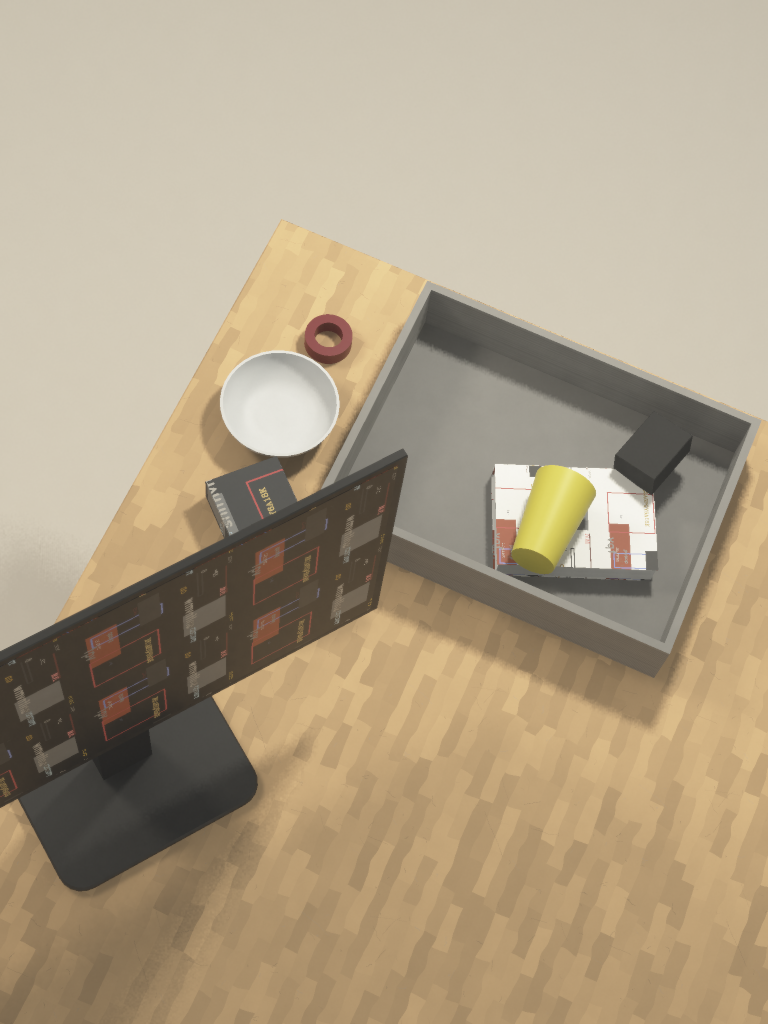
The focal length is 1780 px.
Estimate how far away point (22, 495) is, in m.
2.810
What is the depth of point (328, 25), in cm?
324.2
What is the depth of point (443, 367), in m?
2.026
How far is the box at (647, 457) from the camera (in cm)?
195.3
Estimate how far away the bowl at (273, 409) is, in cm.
201.8
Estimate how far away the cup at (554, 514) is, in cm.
187.9
